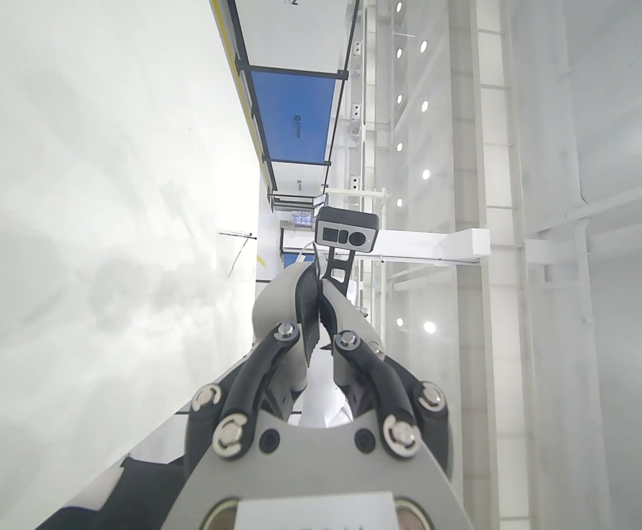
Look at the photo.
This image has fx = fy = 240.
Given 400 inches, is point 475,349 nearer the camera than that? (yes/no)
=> yes
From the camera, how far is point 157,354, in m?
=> 0.247 meters
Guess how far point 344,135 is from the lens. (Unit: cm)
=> 620.4 centimeters
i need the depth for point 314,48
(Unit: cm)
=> 190.8 centimeters
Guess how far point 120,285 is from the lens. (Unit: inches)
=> 7.7 inches
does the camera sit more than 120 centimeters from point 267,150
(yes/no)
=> yes
